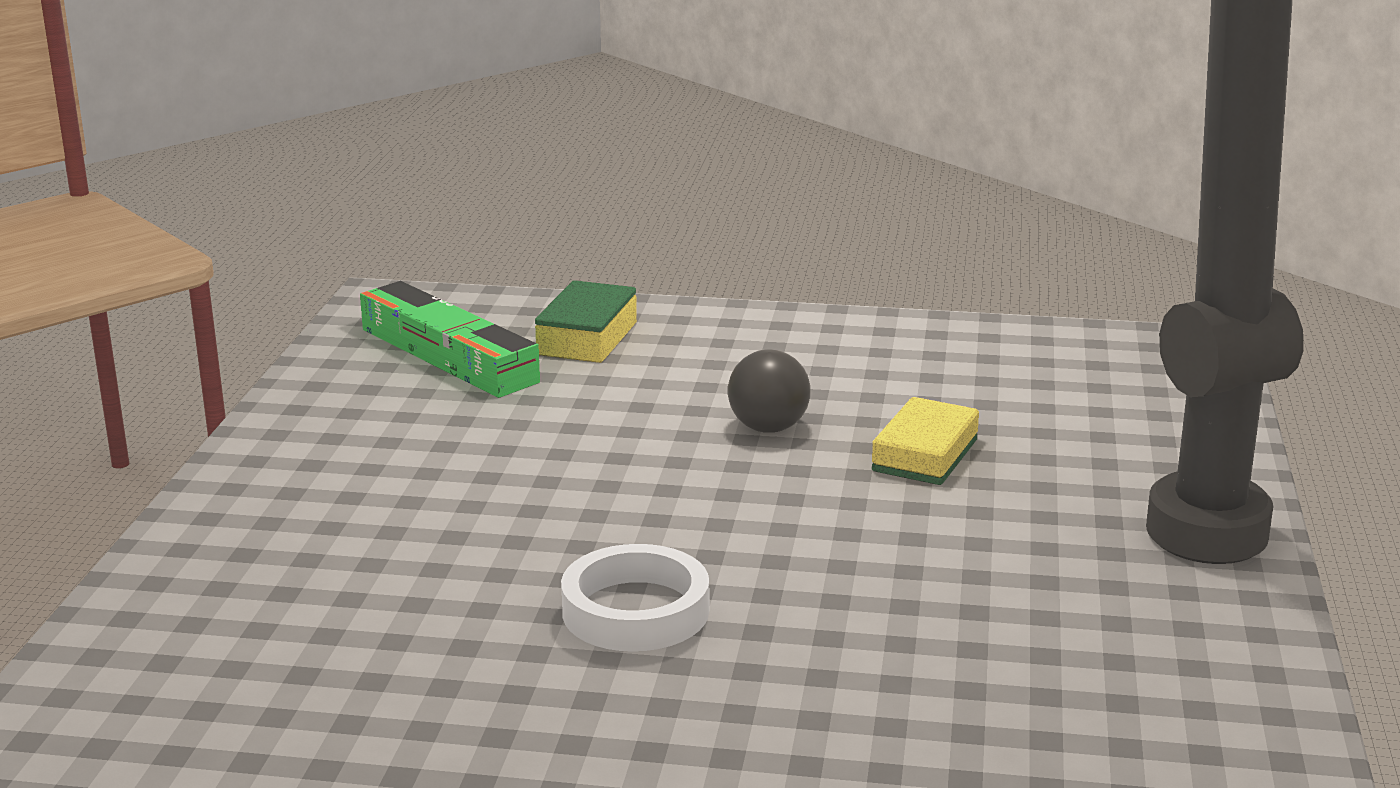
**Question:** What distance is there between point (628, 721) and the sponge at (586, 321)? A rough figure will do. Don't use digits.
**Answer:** two feet

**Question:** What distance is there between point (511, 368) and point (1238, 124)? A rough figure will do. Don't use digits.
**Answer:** two feet

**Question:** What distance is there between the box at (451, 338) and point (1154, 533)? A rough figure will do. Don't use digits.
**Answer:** two feet

